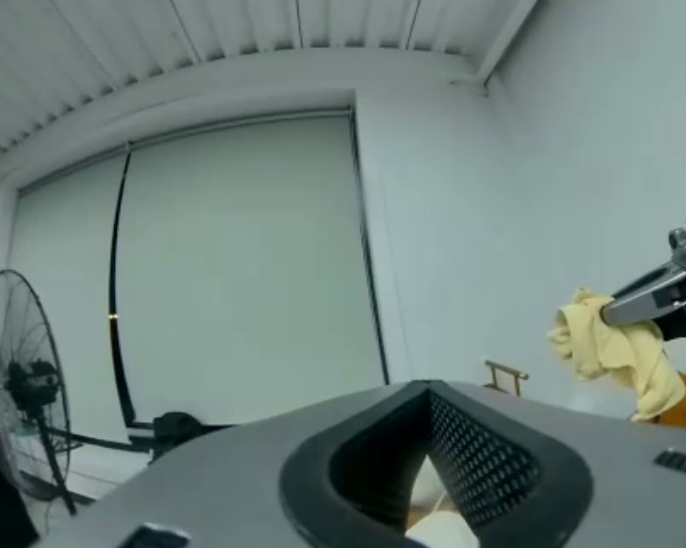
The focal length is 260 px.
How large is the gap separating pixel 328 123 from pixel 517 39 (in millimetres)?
1477

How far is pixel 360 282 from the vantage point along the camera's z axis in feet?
5.018

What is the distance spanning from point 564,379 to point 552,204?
112.8 cm

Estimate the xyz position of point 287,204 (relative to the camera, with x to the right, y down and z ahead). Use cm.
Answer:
(-35.6, -42.9, 162.6)

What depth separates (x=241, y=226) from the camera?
1.629m

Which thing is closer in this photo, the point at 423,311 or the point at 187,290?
the point at 423,311

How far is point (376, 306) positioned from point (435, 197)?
28.78 inches

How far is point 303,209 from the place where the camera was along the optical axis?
5.294 ft

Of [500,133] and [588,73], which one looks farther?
[500,133]

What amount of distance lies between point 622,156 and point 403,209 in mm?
1180

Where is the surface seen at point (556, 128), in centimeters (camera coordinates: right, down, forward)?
(115.6, -84.7, 97.6)

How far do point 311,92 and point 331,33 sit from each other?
433 millimetres

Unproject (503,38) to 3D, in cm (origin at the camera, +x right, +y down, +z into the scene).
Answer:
(91.1, -154.3, 103.2)

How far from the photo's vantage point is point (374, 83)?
1.508 meters

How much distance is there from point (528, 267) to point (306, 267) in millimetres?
1358

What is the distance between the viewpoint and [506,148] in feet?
4.549

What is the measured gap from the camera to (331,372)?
4.848ft

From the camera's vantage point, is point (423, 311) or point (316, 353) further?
point (316, 353)

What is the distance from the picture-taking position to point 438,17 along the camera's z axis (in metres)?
1.140

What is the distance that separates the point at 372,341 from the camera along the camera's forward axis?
4.859 ft

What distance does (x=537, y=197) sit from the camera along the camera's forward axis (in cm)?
122.6
